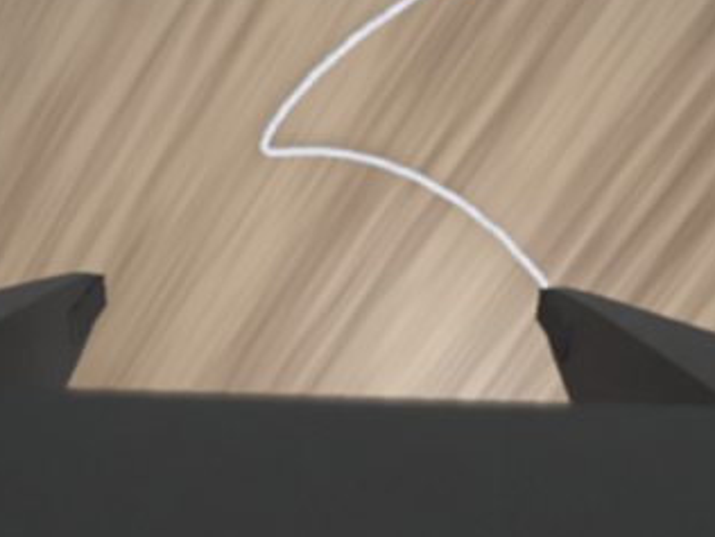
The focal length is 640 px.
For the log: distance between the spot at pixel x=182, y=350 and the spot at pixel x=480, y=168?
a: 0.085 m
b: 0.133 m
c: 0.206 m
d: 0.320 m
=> b
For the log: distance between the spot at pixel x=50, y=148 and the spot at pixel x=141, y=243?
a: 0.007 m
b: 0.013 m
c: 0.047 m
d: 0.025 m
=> c
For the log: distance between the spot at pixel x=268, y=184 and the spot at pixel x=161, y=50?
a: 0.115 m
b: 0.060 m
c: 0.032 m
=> b
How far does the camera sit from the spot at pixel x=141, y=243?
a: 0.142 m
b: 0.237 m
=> b
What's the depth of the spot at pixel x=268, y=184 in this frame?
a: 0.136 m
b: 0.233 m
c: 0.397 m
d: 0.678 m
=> b
